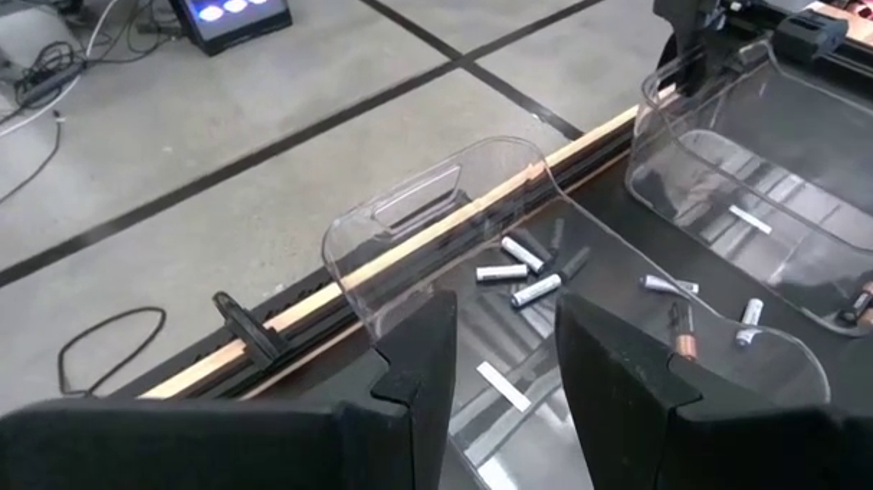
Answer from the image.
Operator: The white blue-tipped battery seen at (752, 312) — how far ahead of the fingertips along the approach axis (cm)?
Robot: Roughly 22.2 cm.
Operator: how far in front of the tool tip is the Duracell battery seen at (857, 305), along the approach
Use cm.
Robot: 23.4 cm.
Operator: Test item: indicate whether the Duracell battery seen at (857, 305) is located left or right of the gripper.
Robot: Going by the photo, right.
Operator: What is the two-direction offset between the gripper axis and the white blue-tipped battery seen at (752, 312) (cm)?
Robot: It's 21.4 cm to the right and 12.4 cm down in the gripper's frame.
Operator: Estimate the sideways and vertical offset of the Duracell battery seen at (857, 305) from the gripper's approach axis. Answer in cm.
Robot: To line the gripper up with the Duracell battery seen at (857, 305) in its own frame, it should move 30.6 cm to the right and 12.4 cm down.
